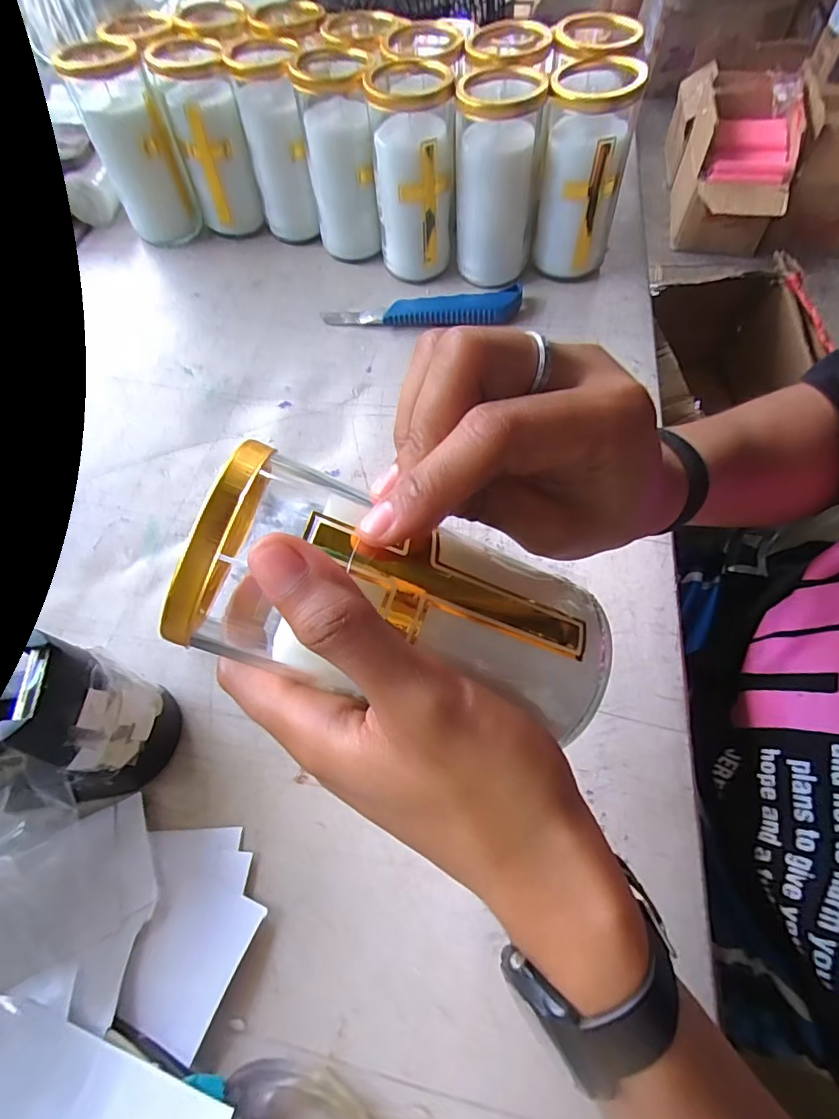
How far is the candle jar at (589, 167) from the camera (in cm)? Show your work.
Edge pixels: (599, 55), (576, 281)
Actual size: about 19.1 cm
Size in pixels = sqrt((599 - 576)^2 + (281 - 55)^2) = 227 px
Focal length: about 490 px
Depth = focal length * actual size / size in pixels = 490 * 19.1 / 227 = 41.2 cm
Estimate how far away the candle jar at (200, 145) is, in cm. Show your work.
Edge pixels: (174, 34), (242, 237)
Actual size: about 20.3 cm
Size in pixels = sqrt((242 - 174)^2 + (237 - 34)^2) = 214 px
Depth = focal length * actual size / size in pixels = 490 * 20.3 / 214 = 46.5 cm
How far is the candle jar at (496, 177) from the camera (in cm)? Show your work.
Edge pixels: (504, 66), (485, 288)
Actual size: about 18.8 cm
Size in pixels = sqrt((504 - 485)^2 + (288 - 66)^2) = 223 px
Depth = focal length * actual size / size in pixels = 490 * 18.8 / 223 = 41.3 cm
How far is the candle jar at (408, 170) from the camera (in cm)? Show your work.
Edge pixels: (410, 58), (408, 283)
Actual size: about 19.5 cm
Size in pixels = sqrt((410 - 408)^2 + (283 - 58)^2) = 225 px
Depth = focal length * actual size / size in pixels = 490 * 19.5 / 225 = 42.5 cm
